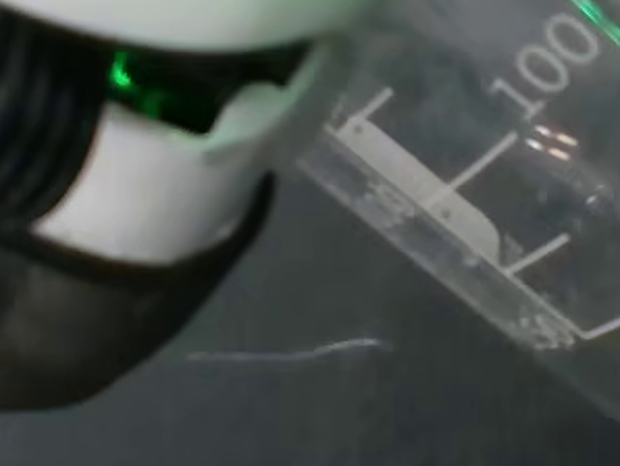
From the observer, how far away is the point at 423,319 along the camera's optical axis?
206 mm

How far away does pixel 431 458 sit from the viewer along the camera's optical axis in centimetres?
18.0

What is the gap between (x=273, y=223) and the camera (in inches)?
10.55

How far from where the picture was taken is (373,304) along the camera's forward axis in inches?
8.64

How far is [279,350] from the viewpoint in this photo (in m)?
0.231

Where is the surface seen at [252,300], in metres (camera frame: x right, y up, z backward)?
(-0.011, -0.013, -0.252)

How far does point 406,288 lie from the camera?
21.6 centimetres

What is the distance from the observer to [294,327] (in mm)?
233

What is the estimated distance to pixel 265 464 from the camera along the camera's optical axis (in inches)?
8.23

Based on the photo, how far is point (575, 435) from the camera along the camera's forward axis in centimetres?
16.4
